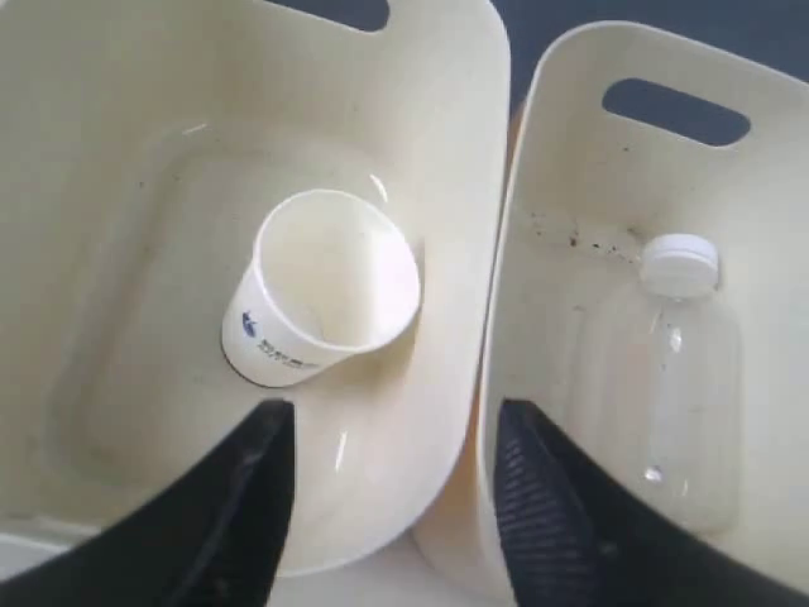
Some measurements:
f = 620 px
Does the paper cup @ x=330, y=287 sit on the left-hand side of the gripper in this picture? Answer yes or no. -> Yes.
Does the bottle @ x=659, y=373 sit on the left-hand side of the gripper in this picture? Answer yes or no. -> No.
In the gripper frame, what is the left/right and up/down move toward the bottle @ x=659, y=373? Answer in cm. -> 15.3 centimetres to the right, 10.9 centimetres down.
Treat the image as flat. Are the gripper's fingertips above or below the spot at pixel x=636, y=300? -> Below.
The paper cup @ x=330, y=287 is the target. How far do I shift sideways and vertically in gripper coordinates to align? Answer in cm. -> 3.1 centimetres to the left, 3.3 centimetres down.
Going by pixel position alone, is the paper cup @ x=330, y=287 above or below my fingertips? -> Above.
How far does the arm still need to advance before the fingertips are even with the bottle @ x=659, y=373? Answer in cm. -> 22.1 centimetres.
